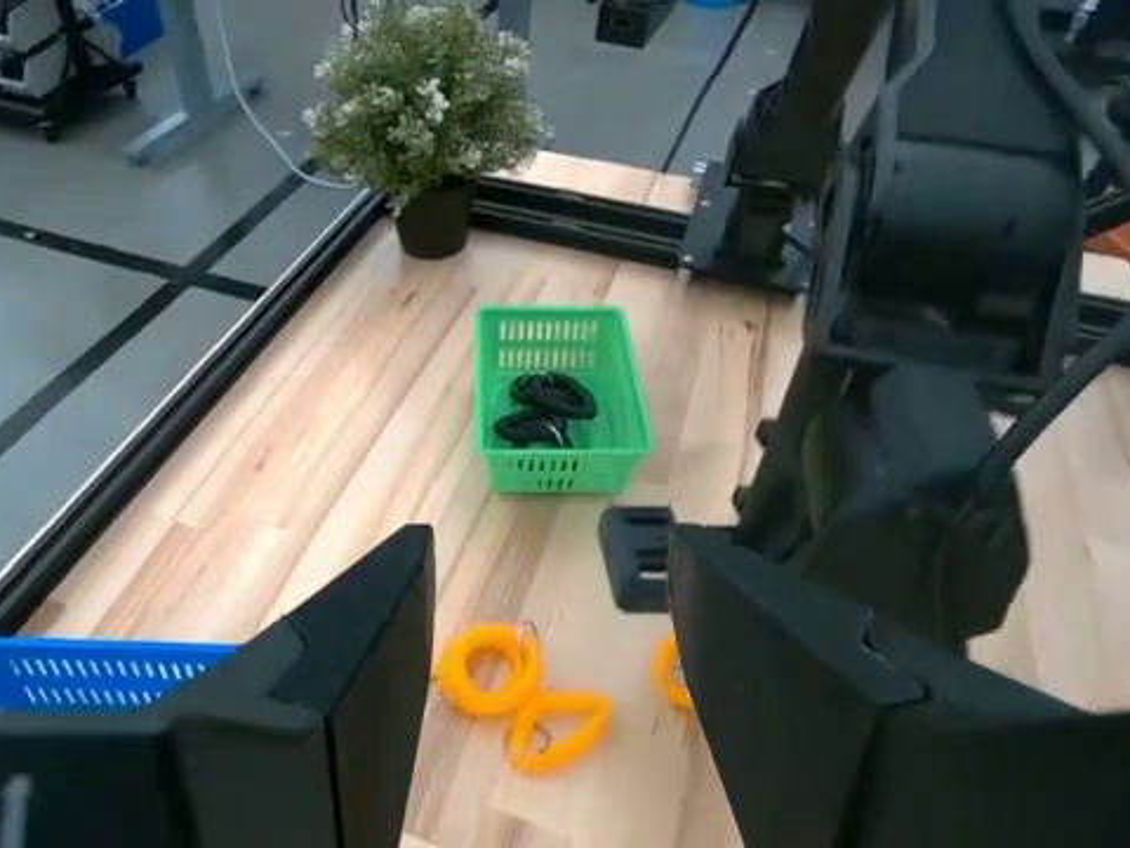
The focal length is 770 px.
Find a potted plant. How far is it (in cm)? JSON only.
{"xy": [424, 121], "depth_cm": 59.5}
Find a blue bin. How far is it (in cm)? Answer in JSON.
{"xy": [12, 674], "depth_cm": 39.2}
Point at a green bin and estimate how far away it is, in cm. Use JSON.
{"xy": [570, 340], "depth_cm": 60.1}
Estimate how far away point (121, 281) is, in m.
2.093
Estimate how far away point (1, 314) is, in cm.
197.9
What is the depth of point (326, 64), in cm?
61.6
